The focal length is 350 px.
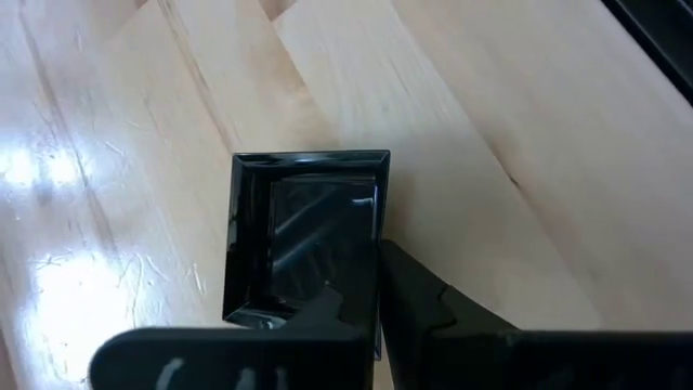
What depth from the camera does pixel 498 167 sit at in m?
0.117

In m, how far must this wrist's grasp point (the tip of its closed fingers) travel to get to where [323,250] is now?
0.021

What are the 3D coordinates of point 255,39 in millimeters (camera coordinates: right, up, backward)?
(-41, 69, -152)

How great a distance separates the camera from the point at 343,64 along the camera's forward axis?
0.452 feet

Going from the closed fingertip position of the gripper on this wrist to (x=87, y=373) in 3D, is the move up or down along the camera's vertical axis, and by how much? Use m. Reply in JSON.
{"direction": "down", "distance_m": 0.068}

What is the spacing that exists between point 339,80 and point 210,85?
0.206 ft

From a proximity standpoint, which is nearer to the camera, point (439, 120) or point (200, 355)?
point (200, 355)

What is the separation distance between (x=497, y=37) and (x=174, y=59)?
0.143 meters

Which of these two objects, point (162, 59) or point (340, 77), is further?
point (162, 59)

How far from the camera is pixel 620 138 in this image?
0.348ft

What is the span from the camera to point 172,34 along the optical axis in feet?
0.551

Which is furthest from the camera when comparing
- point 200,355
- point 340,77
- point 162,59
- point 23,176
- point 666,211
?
point 23,176

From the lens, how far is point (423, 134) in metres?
0.126

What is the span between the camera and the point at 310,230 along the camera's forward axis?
0.397 feet

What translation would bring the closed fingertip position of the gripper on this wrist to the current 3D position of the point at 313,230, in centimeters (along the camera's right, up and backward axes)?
(-2.2, 0.8, -1.1)

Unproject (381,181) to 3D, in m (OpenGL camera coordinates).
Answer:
(0.010, 0.005, -0.109)

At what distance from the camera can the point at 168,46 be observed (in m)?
0.168

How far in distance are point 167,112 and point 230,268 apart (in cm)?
9.3

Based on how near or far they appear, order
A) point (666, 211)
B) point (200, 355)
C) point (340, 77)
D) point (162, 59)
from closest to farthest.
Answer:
point (200, 355)
point (666, 211)
point (340, 77)
point (162, 59)

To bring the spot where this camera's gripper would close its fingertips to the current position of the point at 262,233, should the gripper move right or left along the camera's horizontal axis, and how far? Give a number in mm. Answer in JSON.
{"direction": "left", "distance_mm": 41}

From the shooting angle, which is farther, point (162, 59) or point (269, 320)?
point (162, 59)

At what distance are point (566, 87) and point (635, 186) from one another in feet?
0.121

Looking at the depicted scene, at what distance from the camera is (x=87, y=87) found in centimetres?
18.5

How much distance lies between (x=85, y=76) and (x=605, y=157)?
0.791 ft

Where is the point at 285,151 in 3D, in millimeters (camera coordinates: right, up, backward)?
(-26, 19, -144)

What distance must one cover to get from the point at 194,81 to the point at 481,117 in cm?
12.7

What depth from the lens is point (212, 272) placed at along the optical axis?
15.1 cm
